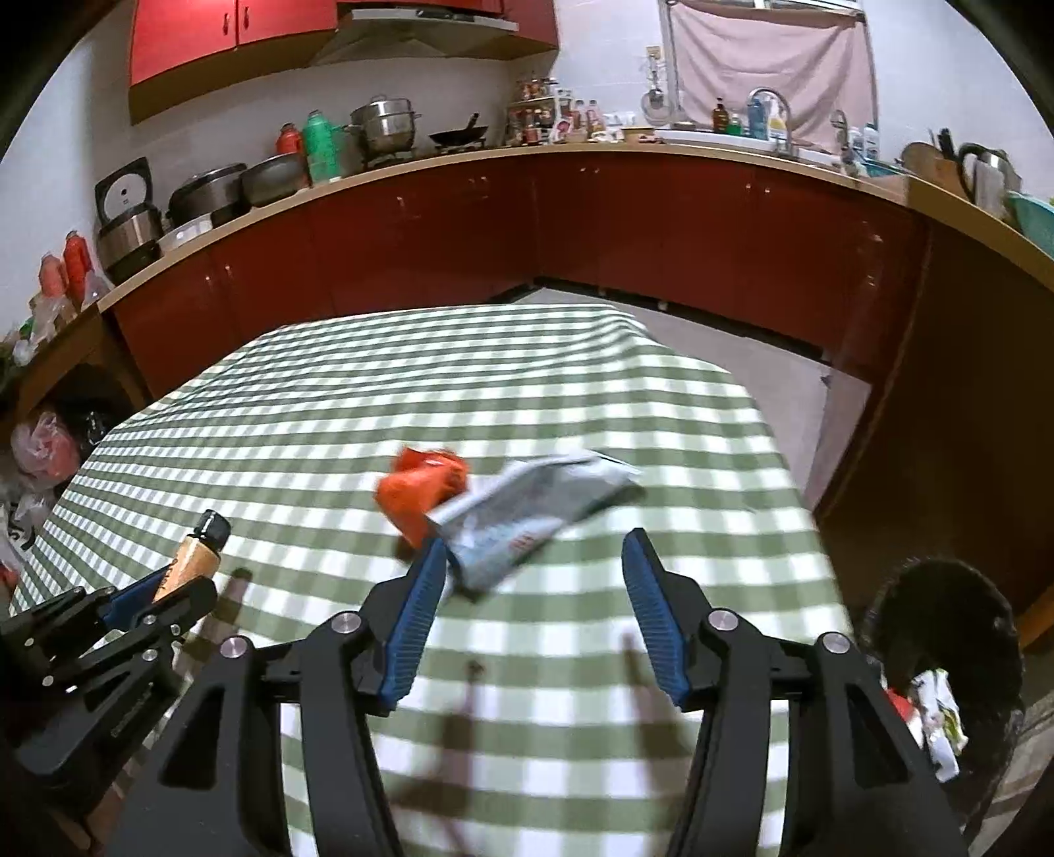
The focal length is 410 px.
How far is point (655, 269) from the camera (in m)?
1.58
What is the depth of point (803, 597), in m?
0.14
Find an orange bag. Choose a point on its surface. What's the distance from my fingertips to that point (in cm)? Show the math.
Where the fingertips would meet: pixel (536, 555), depth ≈ 12.9 cm
Orange bag: pixel (422, 480), depth ≈ 16.6 cm
Forward = object depth − fingertip depth = 16.6 − 12.9 = 3.7 cm
Right of the fingertips ≈ -4.8 cm
Down from the fingertips ≈ -2.1 cm
Distance = √(forward² + right² + down²) = √(3.7² + (-4.8)² + (-2.1)²) = 6.4 cm
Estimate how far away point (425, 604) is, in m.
0.10
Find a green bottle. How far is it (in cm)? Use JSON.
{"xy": [320, 144], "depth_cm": 104.3}
